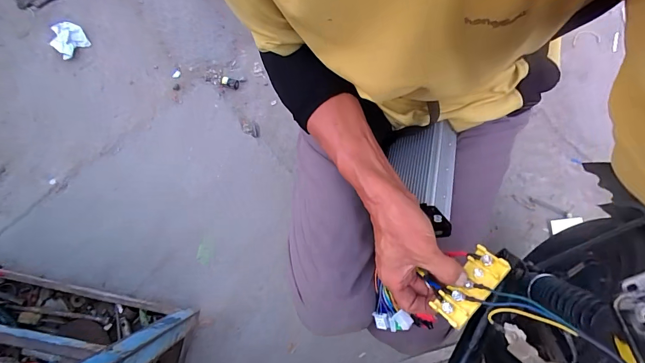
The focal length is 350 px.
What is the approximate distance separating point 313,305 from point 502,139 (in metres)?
0.36

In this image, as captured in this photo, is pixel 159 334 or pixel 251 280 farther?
pixel 251 280

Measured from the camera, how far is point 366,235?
1.485 ft

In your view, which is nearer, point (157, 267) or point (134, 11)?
point (157, 267)

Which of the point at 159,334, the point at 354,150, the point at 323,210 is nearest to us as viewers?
the point at 354,150

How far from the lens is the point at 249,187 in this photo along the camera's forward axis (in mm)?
915

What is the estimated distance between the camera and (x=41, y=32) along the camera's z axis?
0.97 m

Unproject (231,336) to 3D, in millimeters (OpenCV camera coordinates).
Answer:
(-215, 365, 828)

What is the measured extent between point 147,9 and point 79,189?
53.1 centimetres

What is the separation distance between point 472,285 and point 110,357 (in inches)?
17.91

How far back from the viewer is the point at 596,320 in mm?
402

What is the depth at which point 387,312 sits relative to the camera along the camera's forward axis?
0.45 metres

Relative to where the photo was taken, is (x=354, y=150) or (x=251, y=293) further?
(x=251, y=293)

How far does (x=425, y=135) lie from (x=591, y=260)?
40.0cm

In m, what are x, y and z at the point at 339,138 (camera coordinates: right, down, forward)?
(0.020, -0.049, 0.409)

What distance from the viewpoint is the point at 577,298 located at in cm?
44.9

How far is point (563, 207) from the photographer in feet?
2.89

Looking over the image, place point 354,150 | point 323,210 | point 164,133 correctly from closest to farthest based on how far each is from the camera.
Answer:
1. point 354,150
2. point 323,210
3. point 164,133

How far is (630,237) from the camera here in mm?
563

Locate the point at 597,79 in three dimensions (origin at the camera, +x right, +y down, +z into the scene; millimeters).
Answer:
(716, -266, 915)

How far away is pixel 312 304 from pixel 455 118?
319 mm

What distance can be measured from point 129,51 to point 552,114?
114.9 centimetres

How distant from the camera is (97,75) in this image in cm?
95.8
